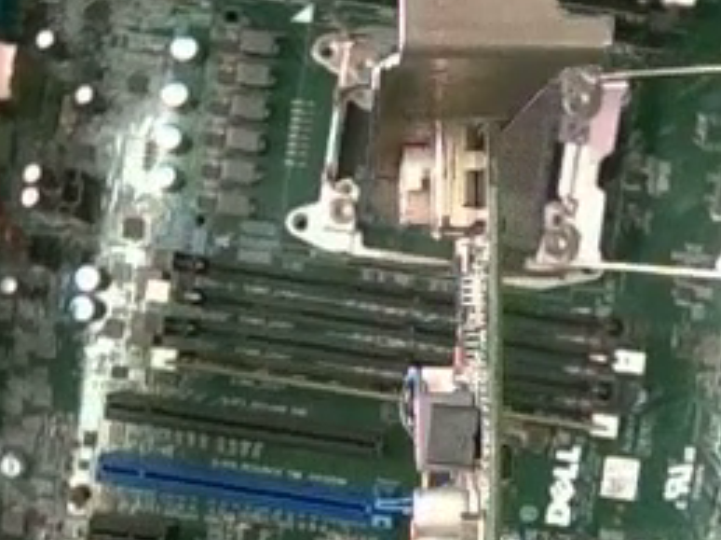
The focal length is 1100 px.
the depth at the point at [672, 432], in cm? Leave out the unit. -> 35.0
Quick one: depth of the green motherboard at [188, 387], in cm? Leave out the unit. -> 35.5
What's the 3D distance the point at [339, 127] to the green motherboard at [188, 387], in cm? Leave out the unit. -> 9.6
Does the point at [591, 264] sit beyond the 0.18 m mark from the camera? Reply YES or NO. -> YES
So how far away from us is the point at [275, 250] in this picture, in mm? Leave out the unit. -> 357
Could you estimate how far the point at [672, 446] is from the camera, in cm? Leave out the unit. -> 35.0
